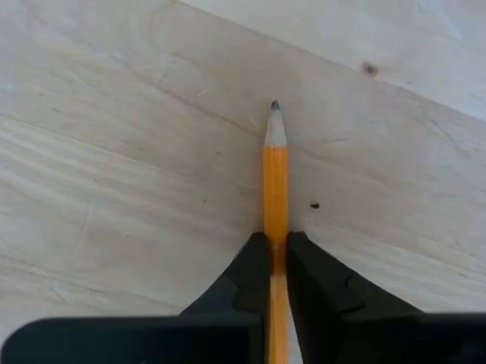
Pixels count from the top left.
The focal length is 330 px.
Do you know how far the fingertips are from the pencil at column 274, row 151 in centimetres? Return JSON.
Answer:
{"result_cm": 3.4}
